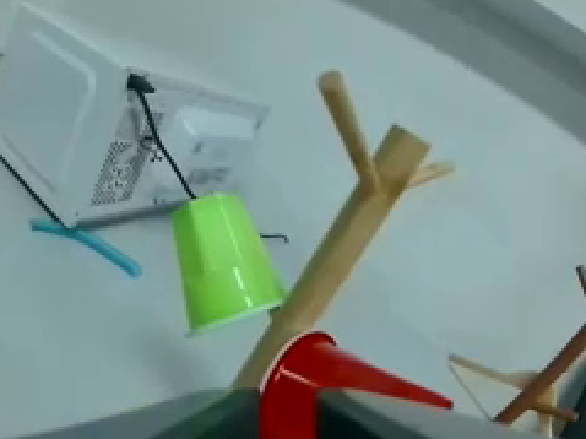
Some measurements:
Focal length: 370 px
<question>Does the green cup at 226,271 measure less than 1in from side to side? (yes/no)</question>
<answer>No.</answer>
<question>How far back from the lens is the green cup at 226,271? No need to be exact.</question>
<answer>~8in.</answer>
